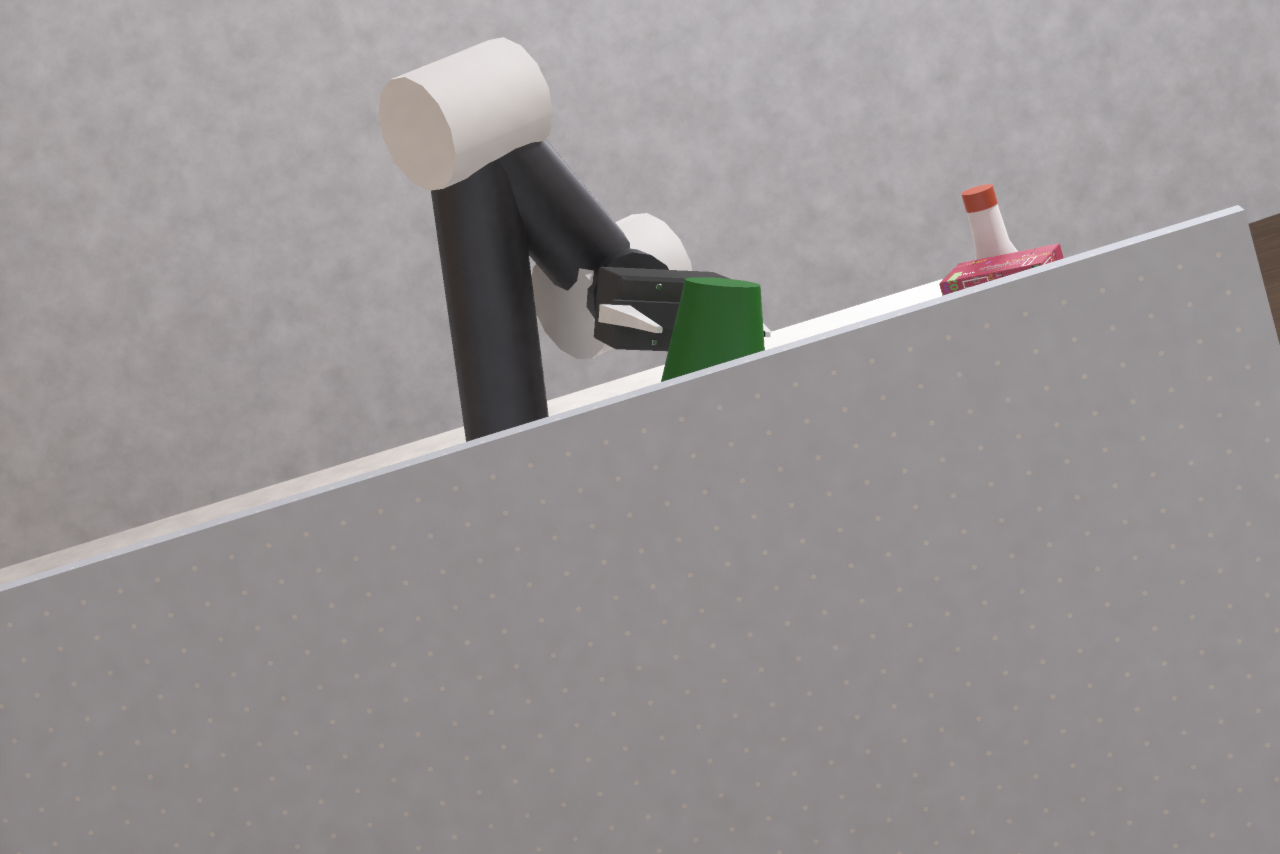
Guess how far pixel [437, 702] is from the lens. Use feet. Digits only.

6.6

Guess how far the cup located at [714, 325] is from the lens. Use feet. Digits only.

6.7

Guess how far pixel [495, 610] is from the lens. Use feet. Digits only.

6.6

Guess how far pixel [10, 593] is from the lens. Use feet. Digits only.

6.5

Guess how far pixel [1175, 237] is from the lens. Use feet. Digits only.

6.4

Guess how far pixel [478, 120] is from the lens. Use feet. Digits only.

7.1

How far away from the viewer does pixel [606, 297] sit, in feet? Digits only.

7.1

